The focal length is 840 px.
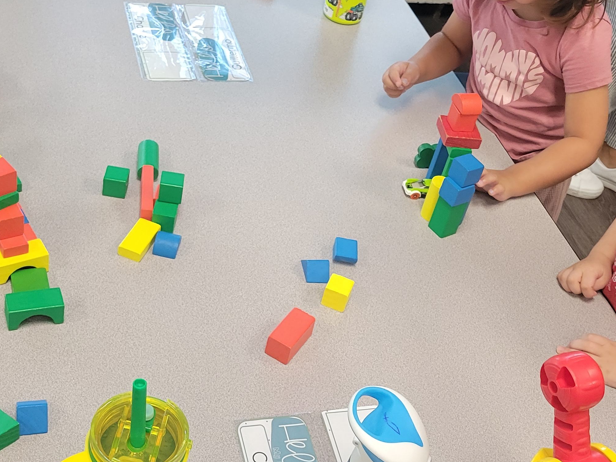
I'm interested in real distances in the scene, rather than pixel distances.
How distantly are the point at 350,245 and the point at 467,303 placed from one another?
14cm

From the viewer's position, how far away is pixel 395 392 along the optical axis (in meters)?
0.71

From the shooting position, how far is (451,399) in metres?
0.81

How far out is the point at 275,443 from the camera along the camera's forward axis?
741 mm

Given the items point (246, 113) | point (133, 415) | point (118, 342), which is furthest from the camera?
point (246, 113)

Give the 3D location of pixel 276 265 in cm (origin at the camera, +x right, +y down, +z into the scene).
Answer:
(-3, 4, 92)

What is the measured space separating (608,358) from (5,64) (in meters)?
0.84

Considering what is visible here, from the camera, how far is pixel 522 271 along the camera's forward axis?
0.98 metres

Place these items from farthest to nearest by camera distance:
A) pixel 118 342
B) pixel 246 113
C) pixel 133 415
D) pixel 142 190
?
1. pixel 246 113
2. pixel 142 190
3. pixel 118 342
4. pixel 133 415

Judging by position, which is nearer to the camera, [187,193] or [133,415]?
[133,415]

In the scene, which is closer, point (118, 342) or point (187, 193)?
point (118, 342)

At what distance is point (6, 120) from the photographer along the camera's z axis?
1041mm

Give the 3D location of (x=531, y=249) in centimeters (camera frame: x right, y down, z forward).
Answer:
(27, 2, 101)

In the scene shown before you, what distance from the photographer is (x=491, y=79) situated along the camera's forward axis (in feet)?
4.26

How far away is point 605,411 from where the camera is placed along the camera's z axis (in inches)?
32.7

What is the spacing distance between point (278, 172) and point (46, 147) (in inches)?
11.2

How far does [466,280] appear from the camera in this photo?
950 millimetres

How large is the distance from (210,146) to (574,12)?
0.52m

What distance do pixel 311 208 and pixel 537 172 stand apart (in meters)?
0.31

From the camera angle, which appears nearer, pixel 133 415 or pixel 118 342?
pixel 133 415

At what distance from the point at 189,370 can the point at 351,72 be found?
0.64 meters

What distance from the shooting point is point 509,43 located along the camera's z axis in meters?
1.25

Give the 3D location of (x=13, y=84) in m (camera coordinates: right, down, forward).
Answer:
(-0.39, -0.19, 1.10)
